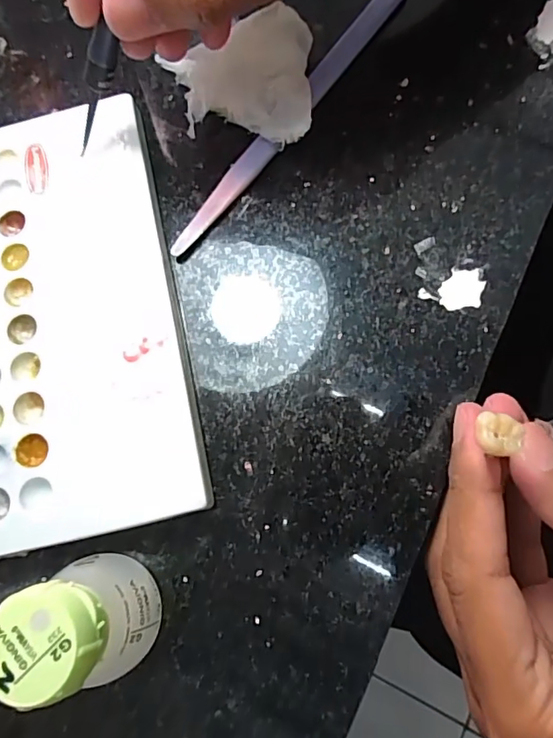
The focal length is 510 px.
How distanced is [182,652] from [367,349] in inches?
4.20

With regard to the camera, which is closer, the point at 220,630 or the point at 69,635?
the point at 69,635

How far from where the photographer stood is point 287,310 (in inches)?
6.85

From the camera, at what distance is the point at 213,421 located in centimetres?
16.7

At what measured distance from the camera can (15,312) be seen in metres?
0.17

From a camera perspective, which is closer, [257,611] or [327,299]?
[257,611]

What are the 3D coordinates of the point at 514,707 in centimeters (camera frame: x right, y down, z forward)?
(5.8, 8.3, 12.7)

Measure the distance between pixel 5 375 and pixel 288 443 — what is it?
95 millimetres

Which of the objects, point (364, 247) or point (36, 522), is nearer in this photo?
point (36, 522)

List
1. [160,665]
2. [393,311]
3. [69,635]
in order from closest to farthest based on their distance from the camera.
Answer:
[69,635] < [160,665] < [393,311]

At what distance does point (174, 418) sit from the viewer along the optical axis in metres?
0.16

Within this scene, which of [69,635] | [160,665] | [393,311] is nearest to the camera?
[69,635]

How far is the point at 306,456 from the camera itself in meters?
0.16

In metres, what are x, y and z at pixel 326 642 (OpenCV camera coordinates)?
(0.014, 0.077, 0.146)

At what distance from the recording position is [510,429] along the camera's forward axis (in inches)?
4.76

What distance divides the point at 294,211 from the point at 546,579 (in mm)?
155

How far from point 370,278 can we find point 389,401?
43 millimetres

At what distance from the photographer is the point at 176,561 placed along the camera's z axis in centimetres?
15.6

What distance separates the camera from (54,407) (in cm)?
16.2

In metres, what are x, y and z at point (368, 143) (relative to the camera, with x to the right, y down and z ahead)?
(0.034, -0.083, 0.188)

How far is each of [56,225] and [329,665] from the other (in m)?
0.17

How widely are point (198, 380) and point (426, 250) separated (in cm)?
8.9

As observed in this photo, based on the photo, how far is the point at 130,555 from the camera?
0.16 m
